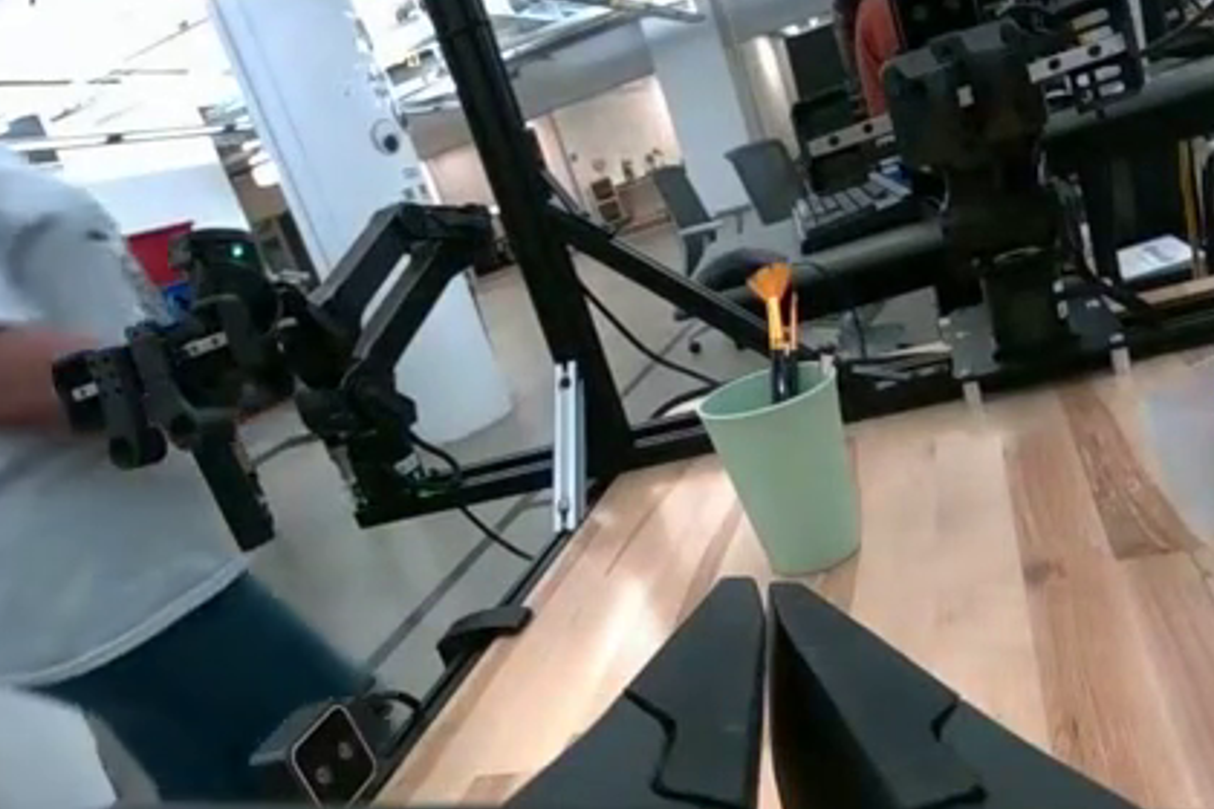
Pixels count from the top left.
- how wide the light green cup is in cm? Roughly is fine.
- The width across the light green cup works out to 6 cm.
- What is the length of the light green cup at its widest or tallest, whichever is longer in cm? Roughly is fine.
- The estimate for the length of the light green cup is 12 cm.
